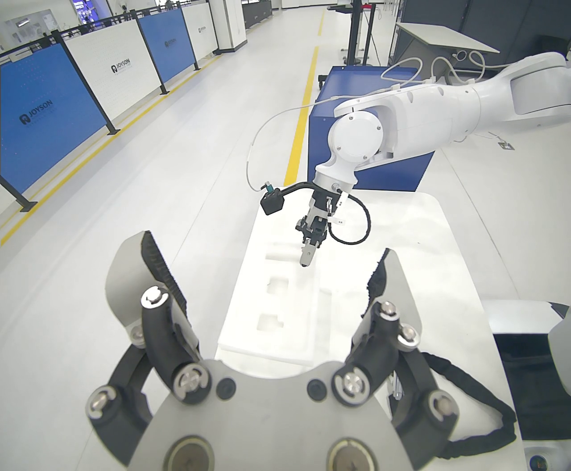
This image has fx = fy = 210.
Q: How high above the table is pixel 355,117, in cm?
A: 37.1
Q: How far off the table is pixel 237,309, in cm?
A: 3.8
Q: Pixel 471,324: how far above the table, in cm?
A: 0.0
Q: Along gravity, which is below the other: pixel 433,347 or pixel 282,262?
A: pixel 433,347
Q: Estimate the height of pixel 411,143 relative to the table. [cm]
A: 33.5
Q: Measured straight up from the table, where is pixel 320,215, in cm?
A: 21.6
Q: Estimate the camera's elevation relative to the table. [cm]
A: 50.5
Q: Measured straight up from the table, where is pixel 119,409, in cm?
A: 42.7
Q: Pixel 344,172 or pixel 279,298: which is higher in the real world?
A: pixel 344,172
